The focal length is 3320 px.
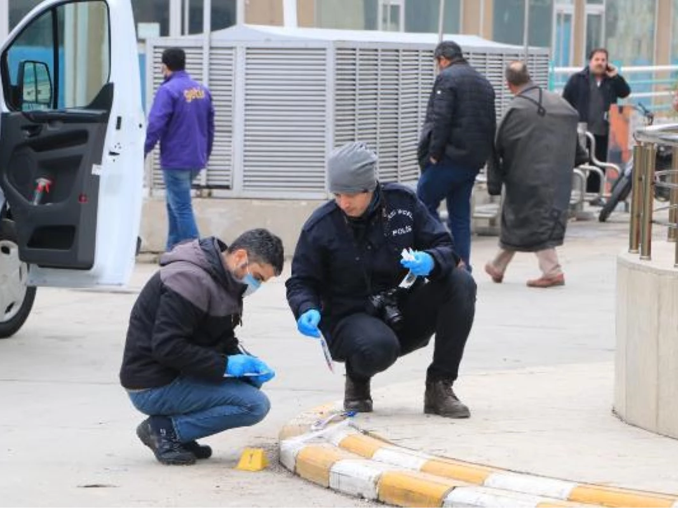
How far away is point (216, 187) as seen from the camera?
1136 inches

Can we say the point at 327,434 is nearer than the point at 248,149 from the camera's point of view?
Yes

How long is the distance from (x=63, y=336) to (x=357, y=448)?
768cm

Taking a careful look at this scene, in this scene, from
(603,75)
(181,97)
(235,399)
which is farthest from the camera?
(603,75)

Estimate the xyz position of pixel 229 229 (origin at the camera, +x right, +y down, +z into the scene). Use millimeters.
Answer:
(-947, -211, 28614)

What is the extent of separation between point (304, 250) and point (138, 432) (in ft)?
3.49

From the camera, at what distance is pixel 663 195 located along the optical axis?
3358 cm

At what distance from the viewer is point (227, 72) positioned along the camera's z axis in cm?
2870

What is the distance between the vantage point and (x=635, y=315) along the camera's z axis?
14216 mm

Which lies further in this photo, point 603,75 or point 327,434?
point 603,75

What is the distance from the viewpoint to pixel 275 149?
28.7 m

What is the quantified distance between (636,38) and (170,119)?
3155 centimetres

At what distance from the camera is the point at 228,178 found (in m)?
28.8

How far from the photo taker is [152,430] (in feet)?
45.3

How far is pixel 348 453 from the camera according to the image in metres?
13.4

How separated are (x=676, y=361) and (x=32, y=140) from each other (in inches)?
282

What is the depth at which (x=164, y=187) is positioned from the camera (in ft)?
92.5

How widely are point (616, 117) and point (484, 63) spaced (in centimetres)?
919

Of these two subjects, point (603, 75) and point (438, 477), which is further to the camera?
point (603, 75)

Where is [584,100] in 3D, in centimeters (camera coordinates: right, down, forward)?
(281, -177, 3806)

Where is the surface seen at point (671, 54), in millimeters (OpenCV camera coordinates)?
(5876, -3522, 58717)

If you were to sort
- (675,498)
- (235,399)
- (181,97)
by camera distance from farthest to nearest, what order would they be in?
(181,97), (235,399), (675,498)

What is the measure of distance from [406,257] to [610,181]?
2717cm
